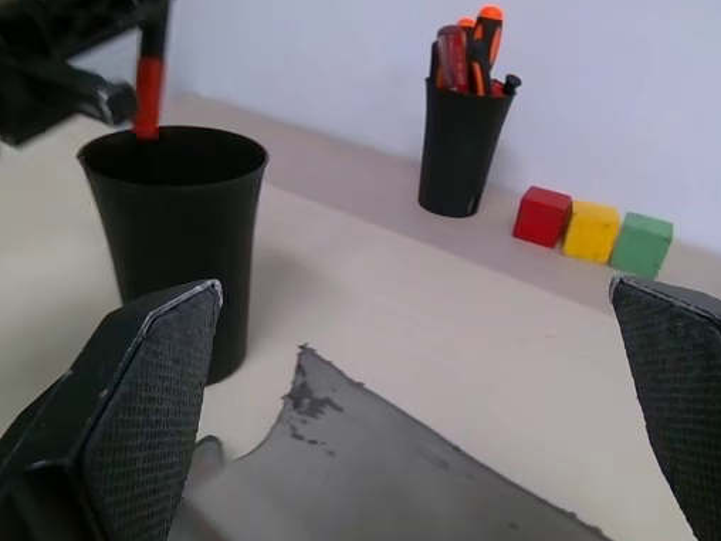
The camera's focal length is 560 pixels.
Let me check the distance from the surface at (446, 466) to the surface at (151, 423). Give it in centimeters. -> 20.4 cm
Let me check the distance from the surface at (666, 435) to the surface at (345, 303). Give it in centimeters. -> 29.6 cm
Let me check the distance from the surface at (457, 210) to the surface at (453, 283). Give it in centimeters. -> 13.2 cm
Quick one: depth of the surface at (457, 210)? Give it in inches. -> 20.8 in
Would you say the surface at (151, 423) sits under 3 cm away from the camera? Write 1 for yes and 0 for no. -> 0
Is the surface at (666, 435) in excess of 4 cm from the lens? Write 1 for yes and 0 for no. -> 1
